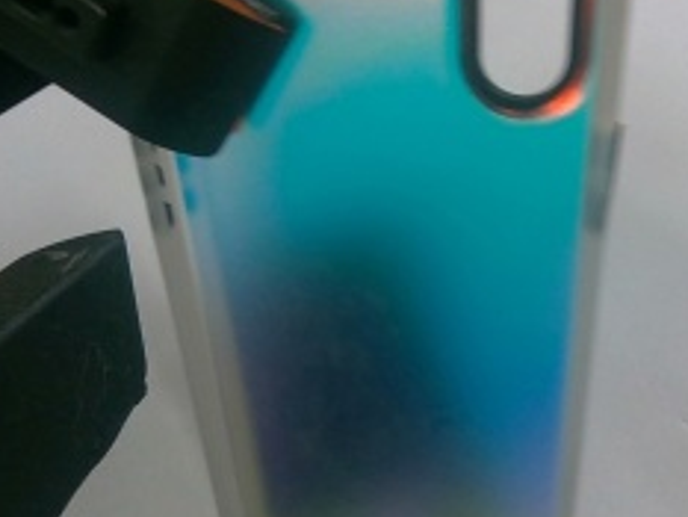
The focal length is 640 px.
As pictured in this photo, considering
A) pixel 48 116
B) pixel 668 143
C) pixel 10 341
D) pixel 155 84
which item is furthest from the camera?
pixel 48 116

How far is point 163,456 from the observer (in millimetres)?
244

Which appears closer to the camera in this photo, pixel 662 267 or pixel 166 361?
pixel 662 267

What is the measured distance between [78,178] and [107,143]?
2.7cm

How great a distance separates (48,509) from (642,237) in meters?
0.224

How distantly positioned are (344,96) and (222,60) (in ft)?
0.058

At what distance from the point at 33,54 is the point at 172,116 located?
19 mm

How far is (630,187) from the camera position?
25.3cm

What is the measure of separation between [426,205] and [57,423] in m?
0.060

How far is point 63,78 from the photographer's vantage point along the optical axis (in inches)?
3.62

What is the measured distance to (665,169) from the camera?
0.830 feet

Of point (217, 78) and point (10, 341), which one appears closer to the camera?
point (10, 341)

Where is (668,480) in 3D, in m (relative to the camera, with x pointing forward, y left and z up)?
(0.185, -0.099, -0.068)

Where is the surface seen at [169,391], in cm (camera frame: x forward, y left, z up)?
(26.0, 6.8, -5.2)

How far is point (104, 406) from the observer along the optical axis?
80 millimetres

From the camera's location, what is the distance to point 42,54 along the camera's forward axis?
91 millimetres

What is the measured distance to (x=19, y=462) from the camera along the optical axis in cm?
6.7

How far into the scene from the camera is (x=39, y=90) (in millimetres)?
430

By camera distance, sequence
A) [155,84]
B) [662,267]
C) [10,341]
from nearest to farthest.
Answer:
1. [10,341]
2. [155,84]
3. [662,267]

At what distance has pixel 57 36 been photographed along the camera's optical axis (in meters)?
0.088

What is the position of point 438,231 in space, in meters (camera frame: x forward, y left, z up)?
(0.104, -0.016, 0.004)

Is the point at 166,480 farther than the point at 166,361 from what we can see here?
No

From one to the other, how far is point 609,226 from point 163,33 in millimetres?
205
